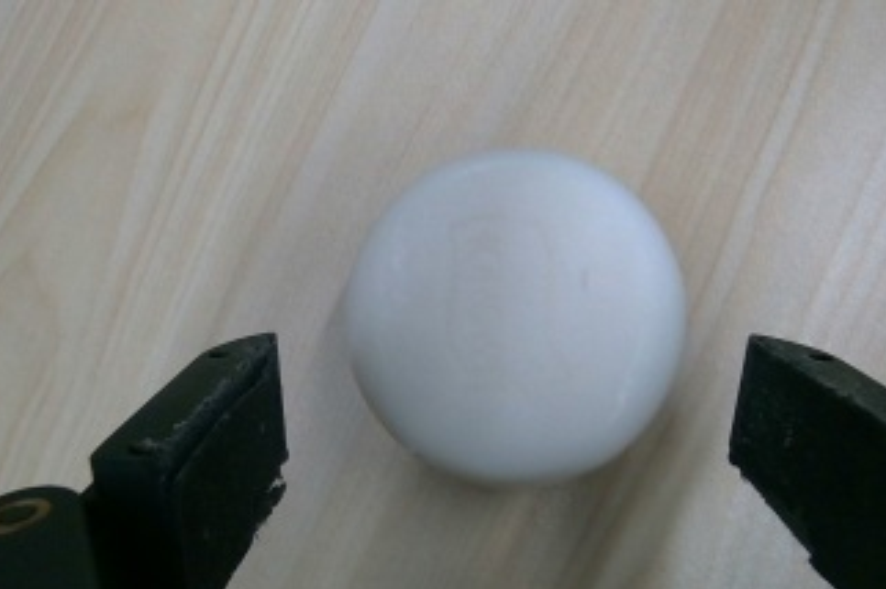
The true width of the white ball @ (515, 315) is 61 mm.
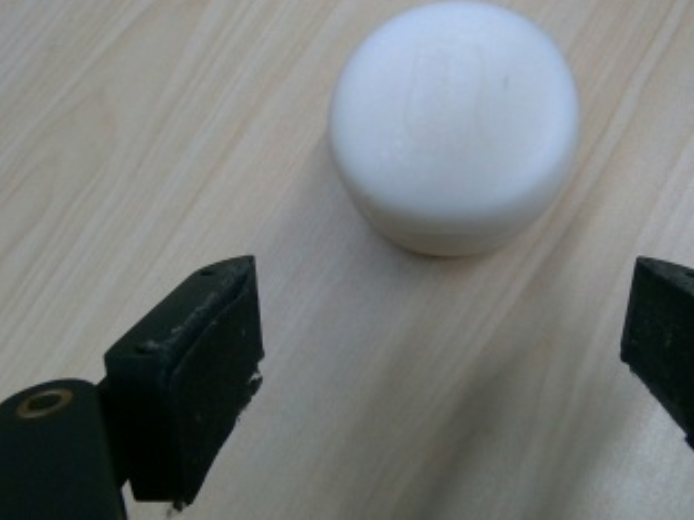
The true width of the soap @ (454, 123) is 63 mm.
